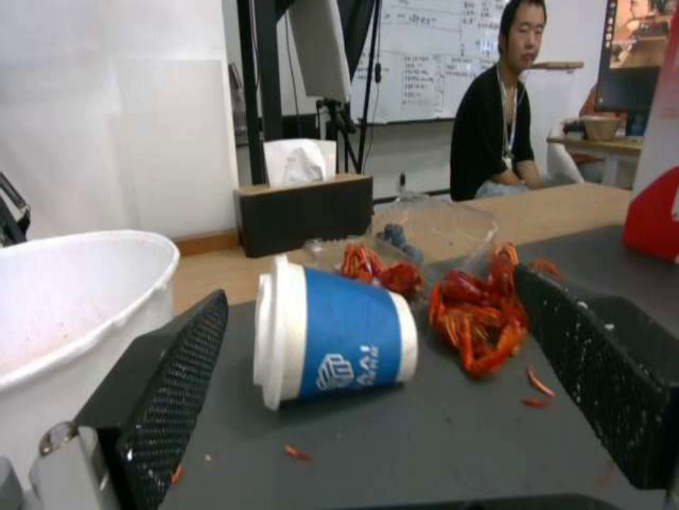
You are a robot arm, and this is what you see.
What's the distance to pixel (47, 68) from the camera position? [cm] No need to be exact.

51

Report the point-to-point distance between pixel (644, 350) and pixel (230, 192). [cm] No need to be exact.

59

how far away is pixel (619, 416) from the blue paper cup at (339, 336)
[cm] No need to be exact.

19

